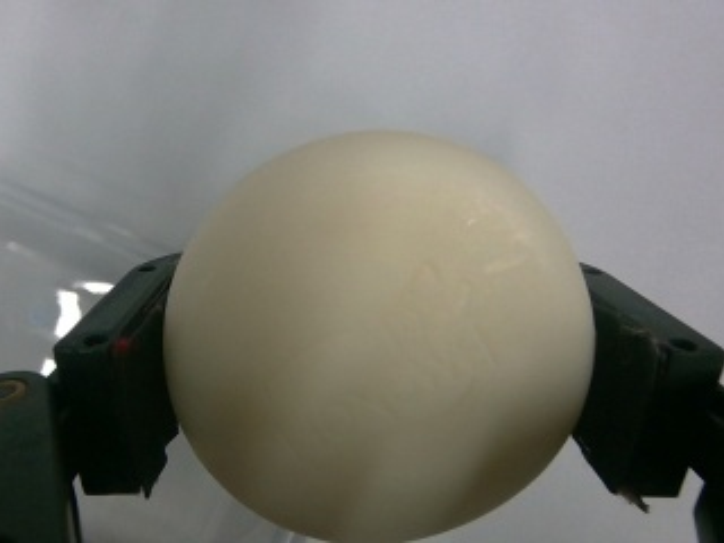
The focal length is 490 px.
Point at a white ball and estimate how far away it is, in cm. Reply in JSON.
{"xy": [378, 333], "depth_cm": 6.8}
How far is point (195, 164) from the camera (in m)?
0.140
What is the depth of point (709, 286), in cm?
14.2
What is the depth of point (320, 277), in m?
0.067
